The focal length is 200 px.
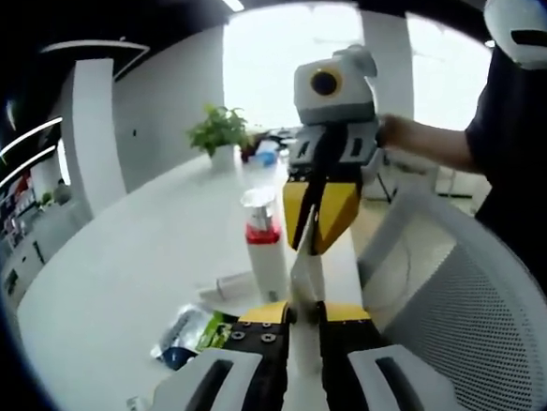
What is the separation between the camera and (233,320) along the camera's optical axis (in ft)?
0.785

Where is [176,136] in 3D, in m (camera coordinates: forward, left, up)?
(2.408, 1.360, 0.955)

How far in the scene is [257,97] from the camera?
2.152 metres

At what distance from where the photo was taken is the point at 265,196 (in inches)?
8.16

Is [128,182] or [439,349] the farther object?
[128,182]

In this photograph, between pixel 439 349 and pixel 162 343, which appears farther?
pixel 162 343

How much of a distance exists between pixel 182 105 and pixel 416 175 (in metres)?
3.058

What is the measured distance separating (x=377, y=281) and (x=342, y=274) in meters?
0.063

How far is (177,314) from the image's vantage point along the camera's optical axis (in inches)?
9.89

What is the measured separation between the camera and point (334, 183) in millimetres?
132

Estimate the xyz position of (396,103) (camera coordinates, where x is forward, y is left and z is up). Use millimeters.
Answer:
(1849, -1447, 1278)

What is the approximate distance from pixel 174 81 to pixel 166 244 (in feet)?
8.788

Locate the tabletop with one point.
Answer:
(118, 277)

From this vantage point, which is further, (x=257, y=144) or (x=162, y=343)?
(x=257, y=144)

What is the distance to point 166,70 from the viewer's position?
2.014m

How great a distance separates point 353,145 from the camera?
0.148 meters

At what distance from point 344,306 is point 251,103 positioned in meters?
2.483

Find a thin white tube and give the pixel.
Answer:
[303,267]

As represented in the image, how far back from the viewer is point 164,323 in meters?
0.236
